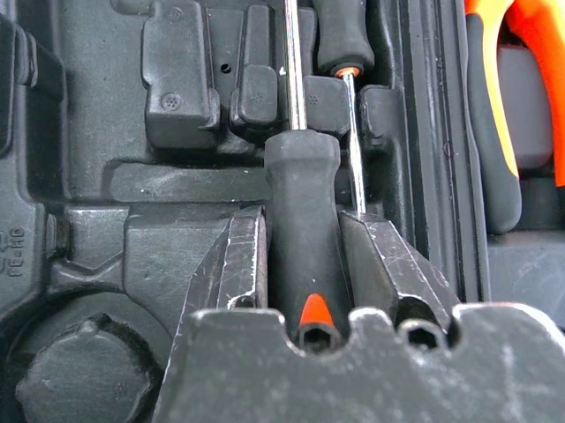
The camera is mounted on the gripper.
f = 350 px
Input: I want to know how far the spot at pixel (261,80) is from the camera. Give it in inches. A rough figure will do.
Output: Approximately 4 in
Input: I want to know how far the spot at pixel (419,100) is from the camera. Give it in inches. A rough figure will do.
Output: Approximately 4 in
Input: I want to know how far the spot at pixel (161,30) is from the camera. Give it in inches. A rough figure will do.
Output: Approximately 4 in
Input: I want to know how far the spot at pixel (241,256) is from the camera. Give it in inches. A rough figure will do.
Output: Approximately 3 in
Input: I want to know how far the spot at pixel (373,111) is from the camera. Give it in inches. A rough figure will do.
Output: Approximately 5 in
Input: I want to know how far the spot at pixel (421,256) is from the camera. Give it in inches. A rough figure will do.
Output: Approximately 3 in
